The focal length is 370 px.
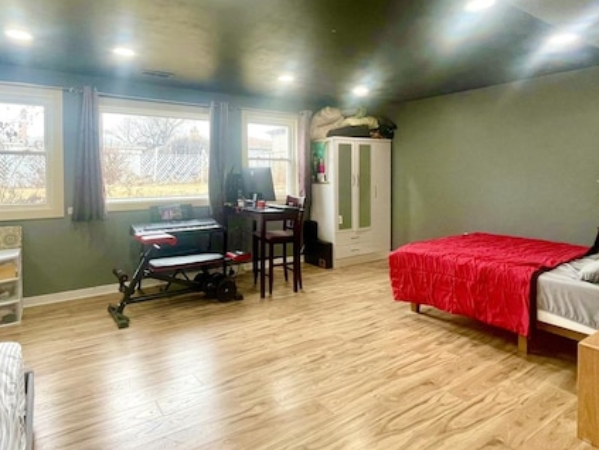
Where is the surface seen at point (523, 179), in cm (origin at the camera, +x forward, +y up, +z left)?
(464, 59, -259)

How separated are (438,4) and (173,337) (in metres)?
3.11

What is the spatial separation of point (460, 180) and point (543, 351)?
2622 millimetres

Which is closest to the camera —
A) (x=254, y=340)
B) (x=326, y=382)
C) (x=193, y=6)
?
(x=193, y=6)

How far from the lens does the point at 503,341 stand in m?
3.26

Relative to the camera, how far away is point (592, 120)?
4085 millimetres

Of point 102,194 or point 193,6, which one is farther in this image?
point 102,194

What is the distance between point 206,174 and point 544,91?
13.4 feet

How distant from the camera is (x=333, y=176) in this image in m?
5.21

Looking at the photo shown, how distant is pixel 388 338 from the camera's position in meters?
3.19

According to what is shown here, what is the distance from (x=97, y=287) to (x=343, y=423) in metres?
3.09

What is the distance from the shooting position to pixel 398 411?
2279 millimetres

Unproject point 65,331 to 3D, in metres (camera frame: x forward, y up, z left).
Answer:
(3.03, -0.90, 2.01)

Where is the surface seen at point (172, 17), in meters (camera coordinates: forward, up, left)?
(2.27, 1.43, 0.88)

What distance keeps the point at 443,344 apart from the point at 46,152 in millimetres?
4140

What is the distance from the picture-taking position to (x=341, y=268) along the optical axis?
5461 mm

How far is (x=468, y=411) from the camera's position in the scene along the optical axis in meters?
2.33

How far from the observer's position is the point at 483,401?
244 cm

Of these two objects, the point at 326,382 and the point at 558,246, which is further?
the point at 558,246

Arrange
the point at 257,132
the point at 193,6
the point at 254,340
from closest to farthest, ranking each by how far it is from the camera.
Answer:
the point at 193,6
the point at 254,340
the point at 257,132

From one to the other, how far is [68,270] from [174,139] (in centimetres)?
191

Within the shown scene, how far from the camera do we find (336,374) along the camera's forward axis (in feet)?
8.59

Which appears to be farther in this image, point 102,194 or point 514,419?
point 102,194
